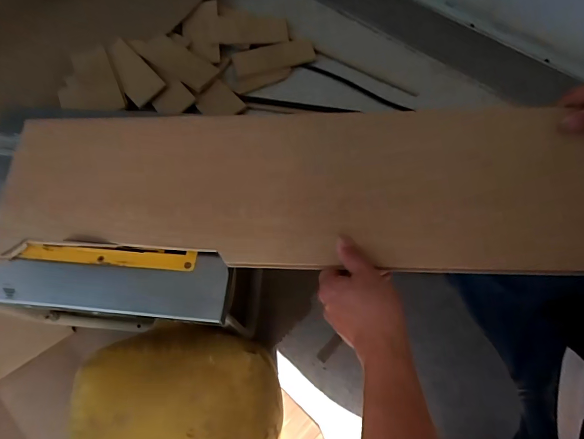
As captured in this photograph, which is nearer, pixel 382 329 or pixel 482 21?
pixel 382 329

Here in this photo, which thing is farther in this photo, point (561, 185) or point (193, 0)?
point (193, 0)

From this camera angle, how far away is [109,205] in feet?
1.615

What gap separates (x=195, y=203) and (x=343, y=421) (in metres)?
0.438

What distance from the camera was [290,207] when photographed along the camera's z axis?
472 mm

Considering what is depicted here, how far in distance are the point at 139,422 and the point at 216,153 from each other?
332 mm

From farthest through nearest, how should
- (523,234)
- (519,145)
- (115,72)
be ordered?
(115,72), (519,145), (523,234)

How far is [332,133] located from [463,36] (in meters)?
0.751

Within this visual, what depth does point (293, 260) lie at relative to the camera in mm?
442

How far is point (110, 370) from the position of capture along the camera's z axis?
1.483ft

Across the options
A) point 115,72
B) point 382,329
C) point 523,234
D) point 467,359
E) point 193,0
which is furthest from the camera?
point 193,0

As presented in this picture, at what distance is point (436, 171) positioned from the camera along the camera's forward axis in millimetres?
469

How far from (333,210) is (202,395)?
261 mm

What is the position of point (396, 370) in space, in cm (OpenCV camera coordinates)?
(8.7, 12.5, 32.0)

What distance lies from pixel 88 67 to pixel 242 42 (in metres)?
0.394

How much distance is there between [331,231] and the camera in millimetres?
453

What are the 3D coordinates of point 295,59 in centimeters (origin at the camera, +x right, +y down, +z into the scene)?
(1.0, -41.3, 99.2)

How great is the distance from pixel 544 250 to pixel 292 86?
68.8 centimetres

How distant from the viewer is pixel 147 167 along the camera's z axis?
51.1cm

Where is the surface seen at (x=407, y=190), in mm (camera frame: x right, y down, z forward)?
(138, -35, 463)

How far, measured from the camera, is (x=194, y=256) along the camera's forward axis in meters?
0.471

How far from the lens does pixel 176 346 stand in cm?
48.8
